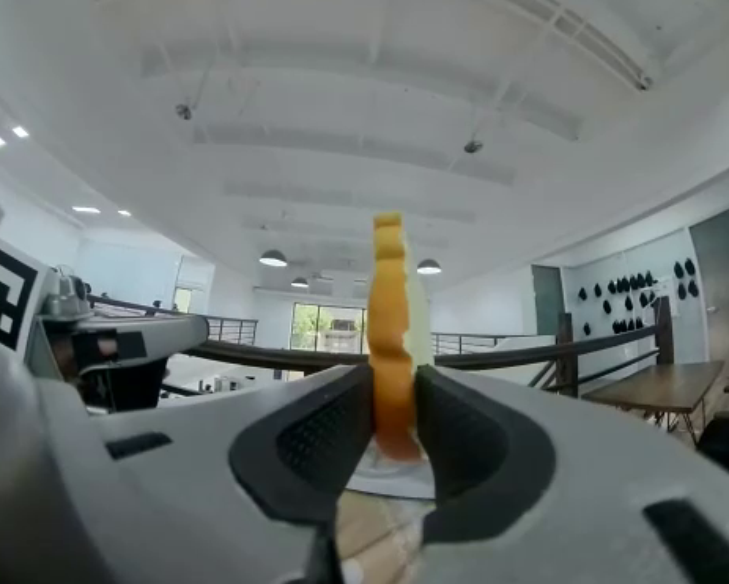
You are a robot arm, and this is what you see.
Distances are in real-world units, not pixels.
The distance separating pixel column 268, row 126 and pixel column 345, row 238 is roughly 3.31 metres.
From the viewpoint of this photo, pixel column 268, row 126 is 2.82 metres away.
Of pixel column 345, row 238 and pixel column 314, row 170, the more remote from the camera is pixel column 345, row 238.
Between pixel column 173, row 298 and pixel column 613, row 194, the more distant from the lens is pixel column 173, row 298.
